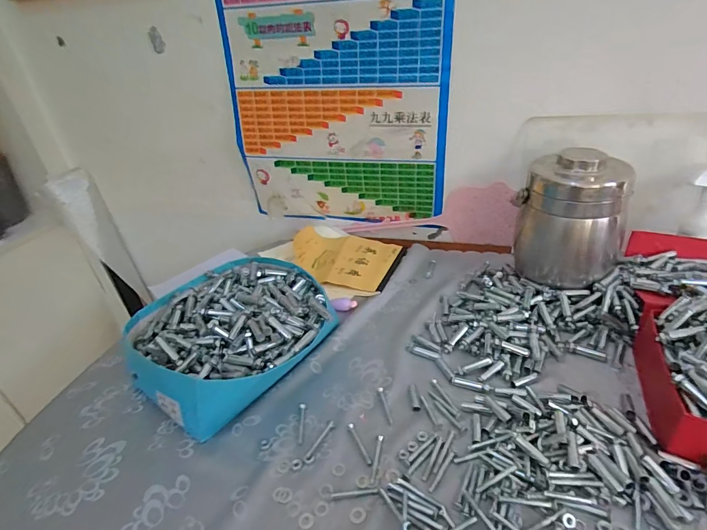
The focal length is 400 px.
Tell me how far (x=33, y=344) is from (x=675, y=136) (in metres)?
1.546

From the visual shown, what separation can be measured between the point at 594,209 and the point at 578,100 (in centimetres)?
22.5

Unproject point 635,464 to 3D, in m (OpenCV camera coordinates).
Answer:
(0.297, 0.210, 0.416)

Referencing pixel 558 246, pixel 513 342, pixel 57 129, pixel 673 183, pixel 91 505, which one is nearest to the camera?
pixel 91 505

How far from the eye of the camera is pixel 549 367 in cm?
55.9

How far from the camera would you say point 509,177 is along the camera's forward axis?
793 mm

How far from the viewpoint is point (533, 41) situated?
672 millimetres

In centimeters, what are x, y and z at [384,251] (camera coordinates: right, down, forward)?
(6.8, -3.0, 86.9)

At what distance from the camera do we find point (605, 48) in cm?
64.9

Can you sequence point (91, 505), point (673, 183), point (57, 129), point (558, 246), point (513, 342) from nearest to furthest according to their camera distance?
point (91, 505)
point (513, 342)
point (558, 246)
point (673, 183)
point (57, 129)

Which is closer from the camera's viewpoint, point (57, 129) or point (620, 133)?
point (620, 133)

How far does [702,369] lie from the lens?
0.420 m

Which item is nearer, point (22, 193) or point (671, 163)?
point (671, 163)

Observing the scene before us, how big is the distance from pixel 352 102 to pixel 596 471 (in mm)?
710

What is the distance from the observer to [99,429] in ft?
1.816

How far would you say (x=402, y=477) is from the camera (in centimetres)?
45.0

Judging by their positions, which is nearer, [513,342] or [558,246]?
[513,342]

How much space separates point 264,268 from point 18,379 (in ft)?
2.770

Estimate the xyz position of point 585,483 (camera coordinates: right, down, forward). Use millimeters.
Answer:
(244, 230, 416)

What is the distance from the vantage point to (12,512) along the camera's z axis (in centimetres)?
46.5

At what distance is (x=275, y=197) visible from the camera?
97.2cm

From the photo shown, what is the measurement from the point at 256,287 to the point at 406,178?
406 mm

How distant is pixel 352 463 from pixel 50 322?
3.508 feet
